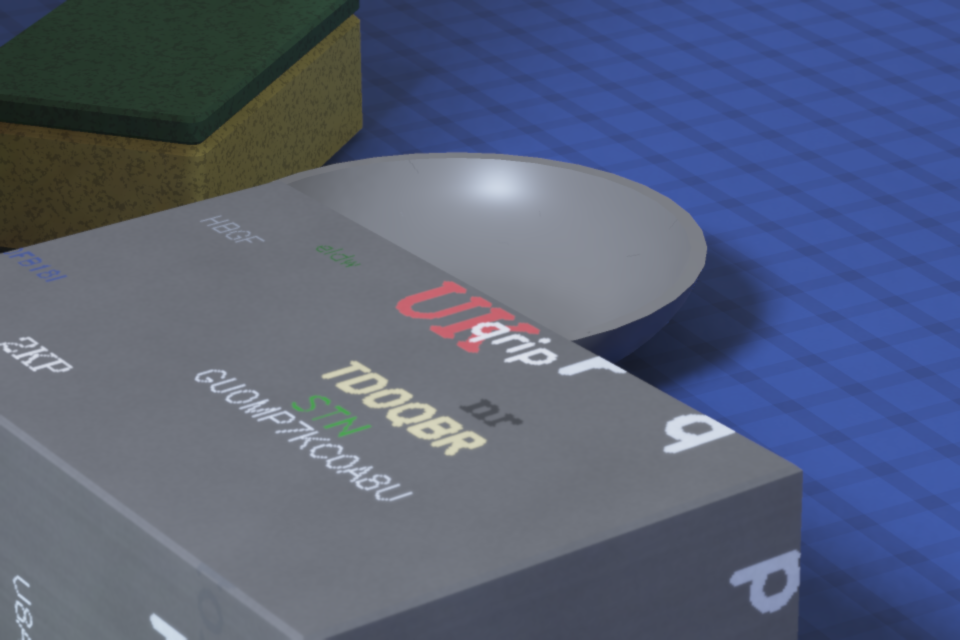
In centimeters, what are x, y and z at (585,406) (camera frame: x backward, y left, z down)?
(-46.1, -1.4, 1.2)

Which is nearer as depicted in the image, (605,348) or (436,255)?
(605,348)

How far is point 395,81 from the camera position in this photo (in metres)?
0.77

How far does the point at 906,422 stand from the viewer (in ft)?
1.98

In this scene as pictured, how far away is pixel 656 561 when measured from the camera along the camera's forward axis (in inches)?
17.07

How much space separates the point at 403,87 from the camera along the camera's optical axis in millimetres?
764

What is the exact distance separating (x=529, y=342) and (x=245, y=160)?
20.4 centimetres

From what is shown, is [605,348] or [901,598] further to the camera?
[605,348]

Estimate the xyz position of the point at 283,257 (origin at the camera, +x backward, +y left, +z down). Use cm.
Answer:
(-50.9, 3.0, -0.9)

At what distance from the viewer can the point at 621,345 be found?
595mm

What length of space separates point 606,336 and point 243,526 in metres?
0.17

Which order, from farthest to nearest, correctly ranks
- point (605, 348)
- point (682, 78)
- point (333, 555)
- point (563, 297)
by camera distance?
point (682, 78) > point (563, 297) > point (605, 348) > point (333, 555)

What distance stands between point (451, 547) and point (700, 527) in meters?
0.04

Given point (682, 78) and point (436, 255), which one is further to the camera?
point (682, 78)

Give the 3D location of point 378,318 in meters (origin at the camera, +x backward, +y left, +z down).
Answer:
(-0.488, 0.015, 0.000)

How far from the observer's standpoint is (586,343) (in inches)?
23.12

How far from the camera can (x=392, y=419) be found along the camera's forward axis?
0.46 metres

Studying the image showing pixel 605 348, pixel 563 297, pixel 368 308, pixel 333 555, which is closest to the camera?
pixel 333 555

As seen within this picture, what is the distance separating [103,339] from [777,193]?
0.826ft

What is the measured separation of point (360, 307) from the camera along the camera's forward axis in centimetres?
49.2

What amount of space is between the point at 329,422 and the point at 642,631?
0.05 m

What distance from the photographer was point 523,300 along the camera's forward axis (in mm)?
644

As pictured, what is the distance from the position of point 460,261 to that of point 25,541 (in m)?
0.21
